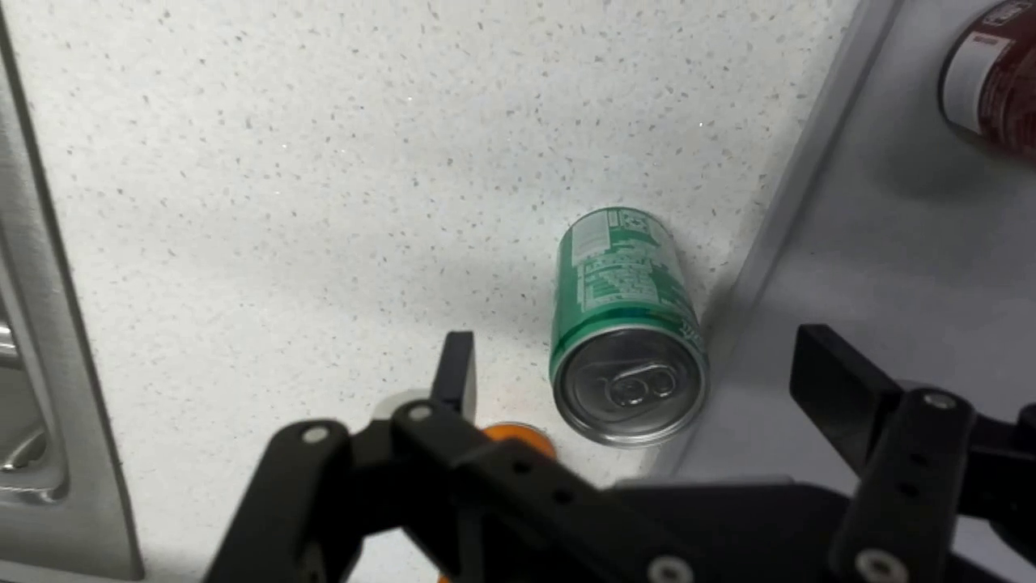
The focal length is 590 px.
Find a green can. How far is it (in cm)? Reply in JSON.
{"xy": [619, 271], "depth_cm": 22.1}
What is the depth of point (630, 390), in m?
0.204
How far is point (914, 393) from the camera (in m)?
0.113
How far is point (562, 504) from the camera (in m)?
0.084
